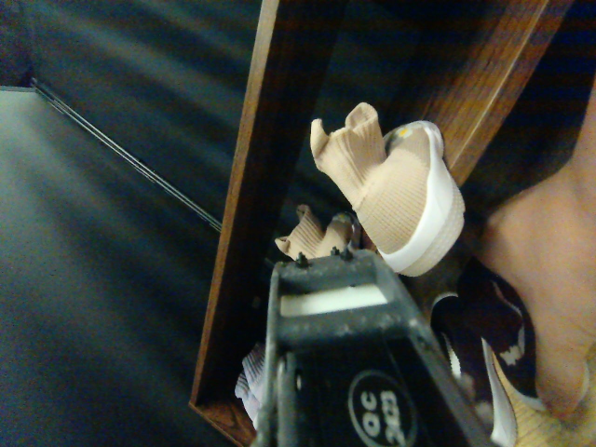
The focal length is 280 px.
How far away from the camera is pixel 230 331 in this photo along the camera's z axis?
36.0 cm
